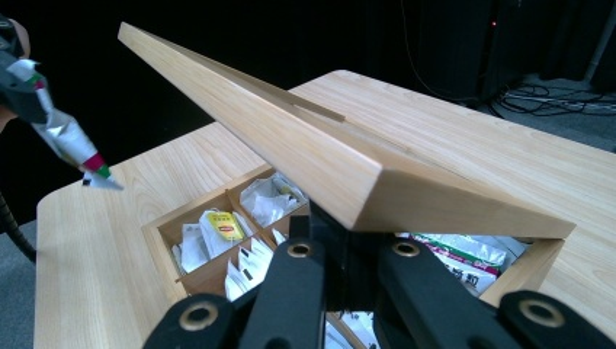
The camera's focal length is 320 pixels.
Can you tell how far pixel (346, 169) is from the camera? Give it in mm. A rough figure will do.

Maybe 65 mm.

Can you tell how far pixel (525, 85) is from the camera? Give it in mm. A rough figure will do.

Maybe 1951 mm.

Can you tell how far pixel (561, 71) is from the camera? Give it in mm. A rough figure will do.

Maybe 1951 mm.

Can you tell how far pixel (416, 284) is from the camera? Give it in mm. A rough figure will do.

Maybe 62 mm.

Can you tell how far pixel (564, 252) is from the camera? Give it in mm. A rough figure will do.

Maybe 279 mm.

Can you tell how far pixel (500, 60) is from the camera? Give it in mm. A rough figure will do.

Maybe 1645 mm.

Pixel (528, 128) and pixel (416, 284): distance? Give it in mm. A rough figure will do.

It's about 471 mm.

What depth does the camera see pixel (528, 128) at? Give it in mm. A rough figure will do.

430 mm from the camera.

